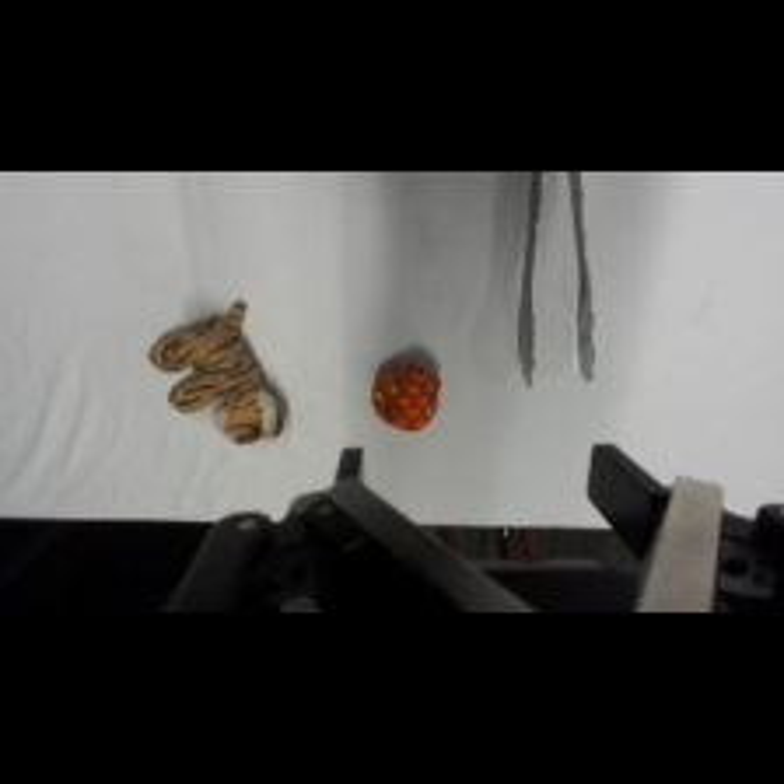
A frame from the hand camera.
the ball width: 6 centimeters.
